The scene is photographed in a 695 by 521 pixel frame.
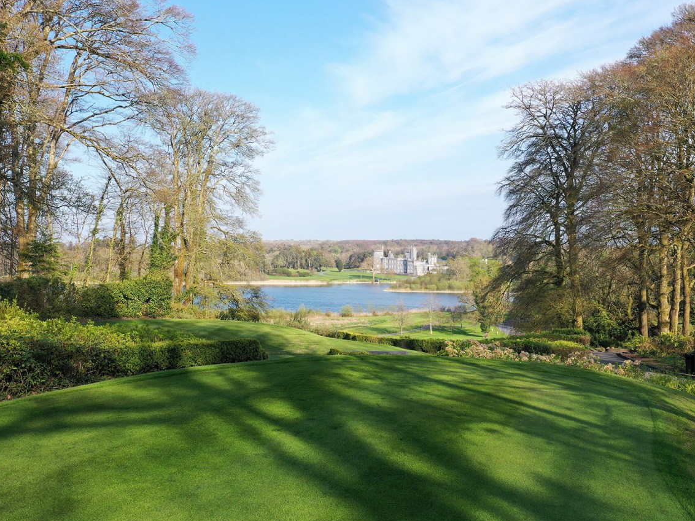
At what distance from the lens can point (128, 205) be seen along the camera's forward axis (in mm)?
26787

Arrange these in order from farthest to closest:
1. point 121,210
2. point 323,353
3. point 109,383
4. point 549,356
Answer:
point 121,210, point 323,353, point 549,356, point 109,383

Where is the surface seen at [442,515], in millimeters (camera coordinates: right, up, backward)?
(738, -1966, -3543)

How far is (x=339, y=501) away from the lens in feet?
12.1

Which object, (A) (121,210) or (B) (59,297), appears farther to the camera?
(A) (121,210)

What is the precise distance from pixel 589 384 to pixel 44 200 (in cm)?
1538

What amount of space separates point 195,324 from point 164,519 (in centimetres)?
1613

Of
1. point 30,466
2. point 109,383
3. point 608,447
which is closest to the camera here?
point 30,466

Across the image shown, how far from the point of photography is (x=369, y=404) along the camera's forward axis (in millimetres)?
6174

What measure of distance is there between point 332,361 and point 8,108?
1121cm

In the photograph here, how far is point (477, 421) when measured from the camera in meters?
5.62

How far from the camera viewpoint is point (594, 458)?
4.68m

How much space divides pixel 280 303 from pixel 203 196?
2993 cm

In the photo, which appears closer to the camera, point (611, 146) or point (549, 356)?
point (549, 356)

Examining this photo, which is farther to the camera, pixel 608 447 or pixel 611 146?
pixel 611 146

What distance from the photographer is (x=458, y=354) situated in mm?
13340

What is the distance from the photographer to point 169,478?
13.1 ft

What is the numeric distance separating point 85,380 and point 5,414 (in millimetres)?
2485

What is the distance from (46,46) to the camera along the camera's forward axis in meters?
14.2

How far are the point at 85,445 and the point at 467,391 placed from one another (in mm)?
5017

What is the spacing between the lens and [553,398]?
271 inches

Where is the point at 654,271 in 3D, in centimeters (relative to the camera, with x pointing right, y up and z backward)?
(1415, -51, -2084)

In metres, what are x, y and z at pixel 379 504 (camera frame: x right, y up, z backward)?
(0.26, -1.94, -3.68)
